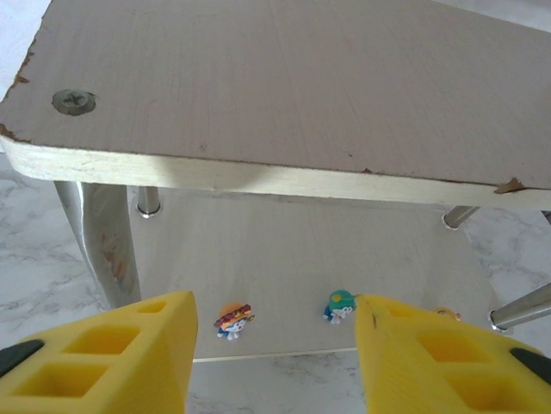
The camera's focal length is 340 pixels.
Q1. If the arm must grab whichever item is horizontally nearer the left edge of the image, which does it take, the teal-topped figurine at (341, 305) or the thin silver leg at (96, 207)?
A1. the thin silver leg

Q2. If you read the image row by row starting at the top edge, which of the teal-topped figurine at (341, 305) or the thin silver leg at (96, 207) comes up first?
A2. the thin silver leg

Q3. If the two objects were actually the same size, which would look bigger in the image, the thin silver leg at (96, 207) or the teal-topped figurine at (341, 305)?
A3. the thin silver leg

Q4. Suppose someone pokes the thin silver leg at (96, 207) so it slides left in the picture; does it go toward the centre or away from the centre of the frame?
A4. away from the centre

